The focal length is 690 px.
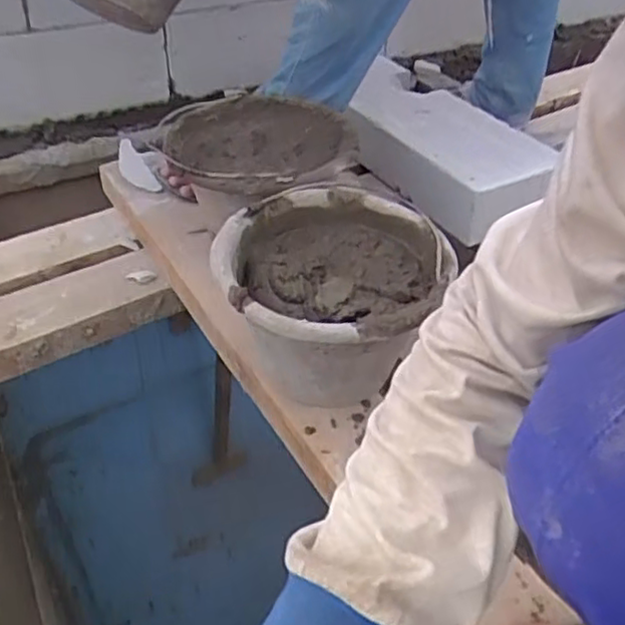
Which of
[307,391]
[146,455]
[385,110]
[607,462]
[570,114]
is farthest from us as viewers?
[146,455]

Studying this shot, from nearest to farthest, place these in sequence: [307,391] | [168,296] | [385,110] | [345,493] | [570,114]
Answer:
[345,493] → [307,391] → [168,296] → [385,110] → [570,114]

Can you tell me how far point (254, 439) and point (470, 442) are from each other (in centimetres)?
218.0

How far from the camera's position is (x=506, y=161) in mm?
1050

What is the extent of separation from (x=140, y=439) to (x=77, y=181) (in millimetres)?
1166

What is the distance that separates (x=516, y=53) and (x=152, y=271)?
0.76 metres

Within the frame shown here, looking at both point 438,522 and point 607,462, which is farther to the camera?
point 438,522

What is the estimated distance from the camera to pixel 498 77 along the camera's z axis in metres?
1.29

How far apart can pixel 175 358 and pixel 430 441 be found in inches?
72.47

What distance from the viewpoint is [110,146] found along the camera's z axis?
1.44 meters

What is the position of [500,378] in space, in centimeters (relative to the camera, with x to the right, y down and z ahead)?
(9.3, 3.3, 34.0)

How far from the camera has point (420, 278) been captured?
0.73 metres

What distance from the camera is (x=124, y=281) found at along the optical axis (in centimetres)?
98.3

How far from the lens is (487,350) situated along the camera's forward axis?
13.68 inches

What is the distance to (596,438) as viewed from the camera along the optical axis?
0.23 metres

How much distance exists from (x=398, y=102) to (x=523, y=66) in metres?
0.25

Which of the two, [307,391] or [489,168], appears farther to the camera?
[489,168]

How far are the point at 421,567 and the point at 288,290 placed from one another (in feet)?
1.35

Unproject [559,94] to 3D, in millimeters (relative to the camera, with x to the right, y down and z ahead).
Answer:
(552, -487, 1508)

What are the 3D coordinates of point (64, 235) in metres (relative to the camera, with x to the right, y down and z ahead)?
(-0.381, -0.119, 1.067)

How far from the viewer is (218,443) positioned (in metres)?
2.42

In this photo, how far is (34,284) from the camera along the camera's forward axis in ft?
3.25

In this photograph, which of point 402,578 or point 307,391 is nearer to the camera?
point 402,578
